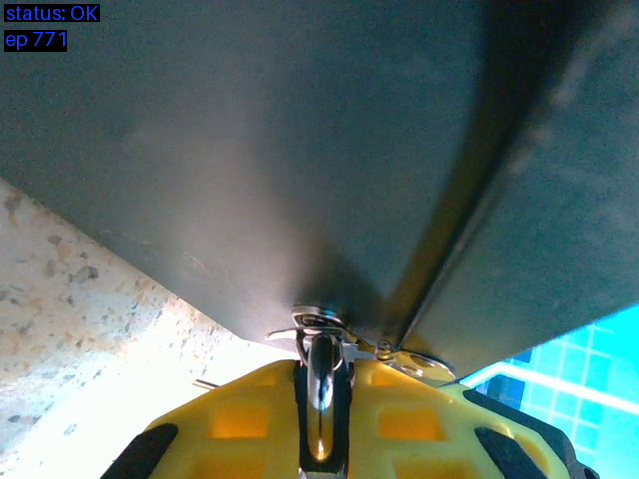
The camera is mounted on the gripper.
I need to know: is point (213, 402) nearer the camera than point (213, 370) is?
yep
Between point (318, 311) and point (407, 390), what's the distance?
about 0.9 in
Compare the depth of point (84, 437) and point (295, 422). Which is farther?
point (84, 437)
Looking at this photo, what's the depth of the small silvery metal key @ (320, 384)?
about 2.7 in
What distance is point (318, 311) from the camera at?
about 3.2 in
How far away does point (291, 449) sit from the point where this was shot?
about 2.3 in
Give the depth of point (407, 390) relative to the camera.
about 2.9 in
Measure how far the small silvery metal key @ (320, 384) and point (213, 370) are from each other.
about 3.9 in
